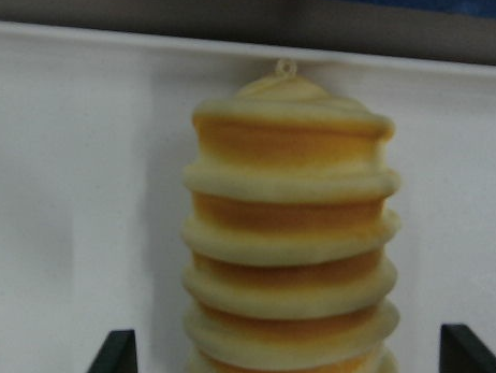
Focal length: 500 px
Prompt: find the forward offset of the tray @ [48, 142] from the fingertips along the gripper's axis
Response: 1.1 cm

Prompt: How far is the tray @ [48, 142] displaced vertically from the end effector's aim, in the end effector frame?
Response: 6.2 cm up

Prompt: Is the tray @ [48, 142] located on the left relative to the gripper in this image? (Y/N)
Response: Y

